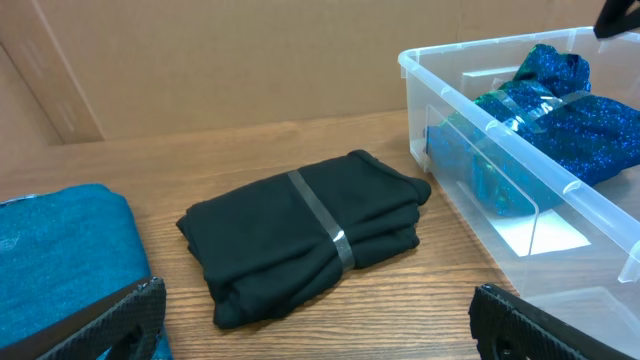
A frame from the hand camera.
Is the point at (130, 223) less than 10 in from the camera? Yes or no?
no
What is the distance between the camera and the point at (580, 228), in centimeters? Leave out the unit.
17.0
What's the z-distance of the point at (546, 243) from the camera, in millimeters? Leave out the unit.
201
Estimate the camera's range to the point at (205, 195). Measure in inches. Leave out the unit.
17.2
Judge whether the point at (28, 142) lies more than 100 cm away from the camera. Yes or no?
no
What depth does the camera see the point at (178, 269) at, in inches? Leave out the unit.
13.0
